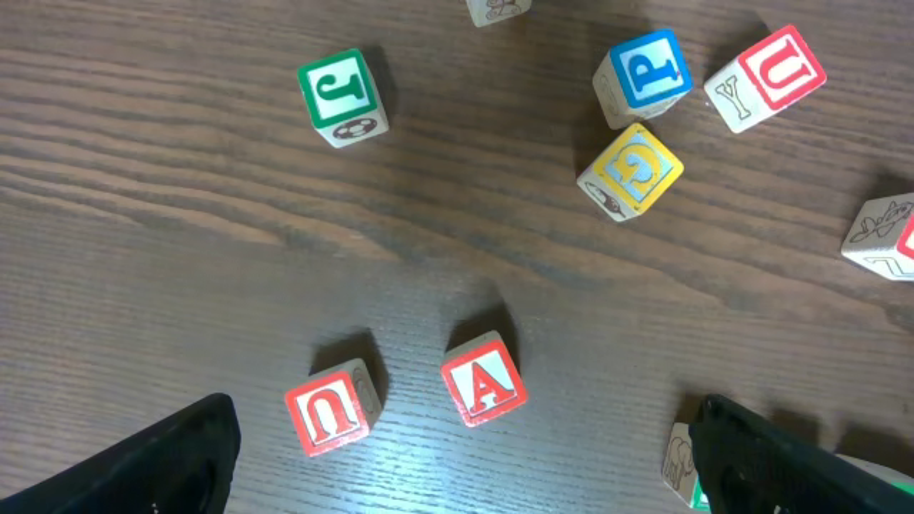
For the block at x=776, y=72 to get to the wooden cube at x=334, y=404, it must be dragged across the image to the left.
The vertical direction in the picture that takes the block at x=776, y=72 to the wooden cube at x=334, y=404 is down.
